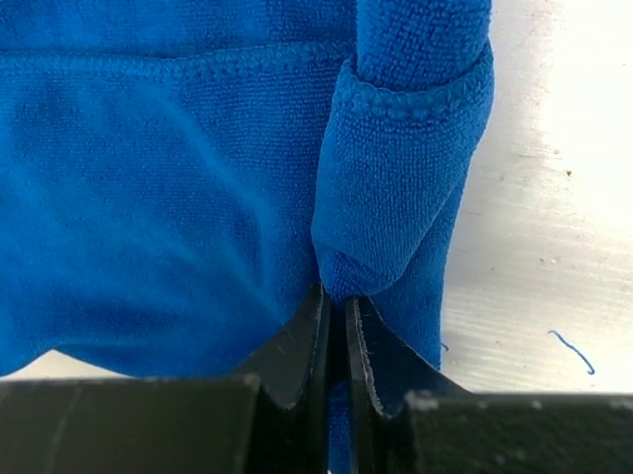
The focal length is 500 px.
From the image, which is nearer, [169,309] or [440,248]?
[440,248]

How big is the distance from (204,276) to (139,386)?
14.3 cm

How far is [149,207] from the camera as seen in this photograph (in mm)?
167

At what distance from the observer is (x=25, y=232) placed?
191mm

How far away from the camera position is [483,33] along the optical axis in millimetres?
104

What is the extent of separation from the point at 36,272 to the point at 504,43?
188mm

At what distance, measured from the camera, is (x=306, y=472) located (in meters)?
0.055

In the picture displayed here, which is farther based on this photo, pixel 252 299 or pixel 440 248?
pixel 252 299

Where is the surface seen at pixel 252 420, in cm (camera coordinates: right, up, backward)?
(-0.5, -1.3, -3.6)

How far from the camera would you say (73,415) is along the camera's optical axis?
3.4 cm

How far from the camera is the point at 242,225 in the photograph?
0.520 feet

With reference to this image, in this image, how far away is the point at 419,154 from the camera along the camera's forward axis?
112 millimetres

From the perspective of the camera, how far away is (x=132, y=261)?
0.599 feet

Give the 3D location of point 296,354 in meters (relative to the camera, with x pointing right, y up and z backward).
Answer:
(-0.004, -0.022, -0.092)

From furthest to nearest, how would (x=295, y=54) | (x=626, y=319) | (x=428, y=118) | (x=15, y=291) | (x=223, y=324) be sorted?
(x=15, y=291)
(x=223, y=324)
(x=626, y=319)
(x=295, y=54)
(x=428, y=118)

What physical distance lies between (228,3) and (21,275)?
143mm

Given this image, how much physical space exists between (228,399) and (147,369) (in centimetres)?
19.3

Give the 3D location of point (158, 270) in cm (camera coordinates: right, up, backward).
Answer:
(-5.7, -1.2, -18.1)

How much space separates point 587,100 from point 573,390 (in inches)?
4.02

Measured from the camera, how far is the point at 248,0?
129 millimetres

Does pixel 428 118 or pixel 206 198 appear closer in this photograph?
pixel 428 118

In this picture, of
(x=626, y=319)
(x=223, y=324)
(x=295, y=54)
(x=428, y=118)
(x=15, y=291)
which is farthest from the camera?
(x=15, y=291)

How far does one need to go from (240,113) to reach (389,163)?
0.162 feet
